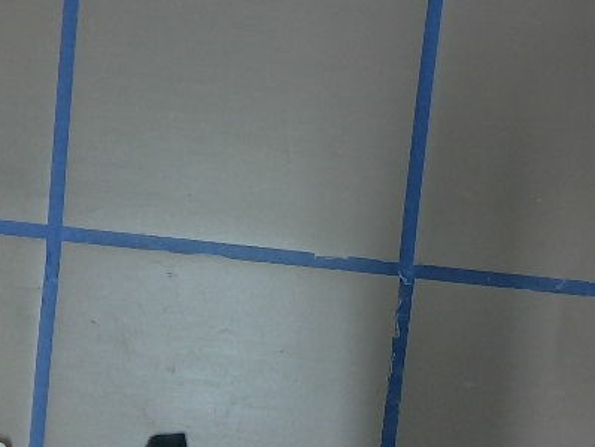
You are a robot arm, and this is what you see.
Operator: Tell me the distance between the camera and the surface at column 339, row 20.
(1) 0.456 m
(2) 0.962 m
(3) 0.662 m
Robot: 1
Operator: Report the point-to-point distance between the surface at column 248, row 310 and the surface at column 522, row 388.
(1) 0.131 m
(2) 0.296 m
(3) 0.197 m
(4) 0.087 m
Robot: 3
Operator: Can you tell how far the surface at column 522, row 388 is from the camera?
(1) 0.231 m
(2) 0.473 m
Robot: 2
Operator: What is the direct line distance between the surface at column 339, row 20 and the surface at column 225, row 207?
(1) 0.246 m
(2) 0.148 m
Robot: 2
Operator: Next, the distance between the surface at column 224, row 39 and the surface at column 181, row 84.
(1) 0.042 m
(2) 0.023 m
Robot: 1
Operator: What distance is the surface at column 181, row 84 from the camera at?
(1) 0.791 m
(2) 0.468 m
Robot: 2
Operator: What's the range from the camera to the surface at column 225, row 207?
(1) 1.025 m
(2) 0.220 m
(3) 0.475 m
Robot: 3
Operator: Are the camera and the surface at column 248, row 310 less than 0.2 m apart?
(1) Yes
(2) No
Robot: 2
